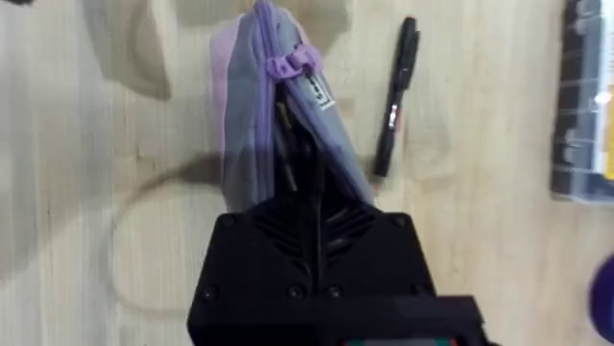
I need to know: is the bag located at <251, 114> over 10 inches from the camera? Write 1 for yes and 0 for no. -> 0
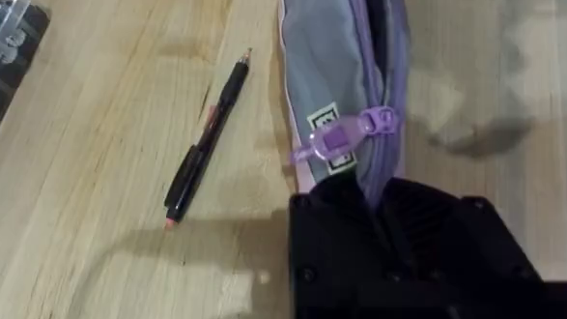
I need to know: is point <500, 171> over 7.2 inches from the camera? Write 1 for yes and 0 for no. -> 1
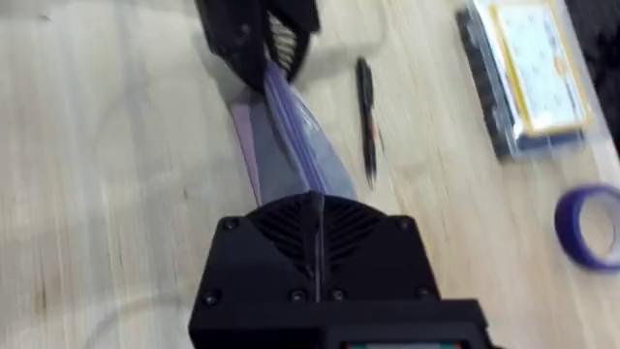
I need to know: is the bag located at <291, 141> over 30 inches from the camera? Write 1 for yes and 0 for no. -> 0
